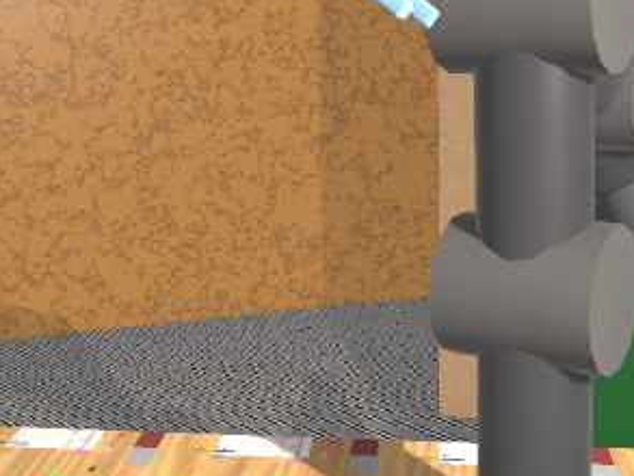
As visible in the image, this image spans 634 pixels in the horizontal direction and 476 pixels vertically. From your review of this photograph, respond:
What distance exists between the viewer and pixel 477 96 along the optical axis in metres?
0.705

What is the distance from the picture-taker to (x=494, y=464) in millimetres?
739

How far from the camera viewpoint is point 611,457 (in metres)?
0.945

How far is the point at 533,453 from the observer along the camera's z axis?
0.725m
